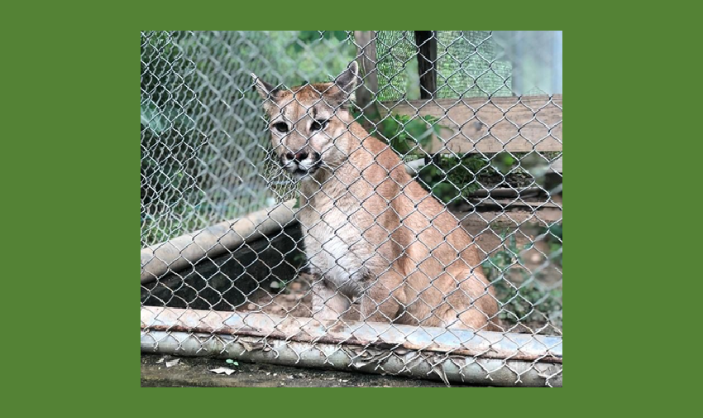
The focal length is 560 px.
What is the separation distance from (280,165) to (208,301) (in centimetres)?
175

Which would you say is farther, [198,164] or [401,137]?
[198,164]

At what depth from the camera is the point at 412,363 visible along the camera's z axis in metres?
3.55

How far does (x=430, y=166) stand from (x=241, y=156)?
2090 millimetres

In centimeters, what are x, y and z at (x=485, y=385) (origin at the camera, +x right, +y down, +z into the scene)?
(83, 110, 347)

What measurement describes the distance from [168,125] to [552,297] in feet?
13.4

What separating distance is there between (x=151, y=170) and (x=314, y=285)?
2.52 meters

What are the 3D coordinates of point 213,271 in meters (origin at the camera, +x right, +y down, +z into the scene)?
(-1.29, 0.58, 5.20)

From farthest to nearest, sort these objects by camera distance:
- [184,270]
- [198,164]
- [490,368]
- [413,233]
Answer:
[198,164] → [184,270] → [413,233] → [490,368]

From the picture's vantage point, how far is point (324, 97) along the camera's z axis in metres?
3.91

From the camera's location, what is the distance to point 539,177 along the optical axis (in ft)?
20.4

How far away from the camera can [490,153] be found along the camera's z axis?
580cm

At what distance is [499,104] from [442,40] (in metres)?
1.08

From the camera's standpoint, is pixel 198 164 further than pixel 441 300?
Yes

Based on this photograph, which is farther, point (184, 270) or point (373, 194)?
point (184, 270)

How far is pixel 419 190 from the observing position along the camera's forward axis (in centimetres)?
438

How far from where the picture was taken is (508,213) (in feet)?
21.3

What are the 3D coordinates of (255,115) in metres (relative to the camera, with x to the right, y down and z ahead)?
(-0.97, -0.95, 5.66)

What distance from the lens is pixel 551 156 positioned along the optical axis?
5980mm

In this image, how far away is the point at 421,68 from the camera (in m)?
5.92

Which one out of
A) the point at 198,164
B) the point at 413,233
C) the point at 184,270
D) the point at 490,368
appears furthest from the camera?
the point at 198,164

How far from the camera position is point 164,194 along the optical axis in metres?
6.05

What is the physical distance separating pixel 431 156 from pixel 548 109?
44.7 inches
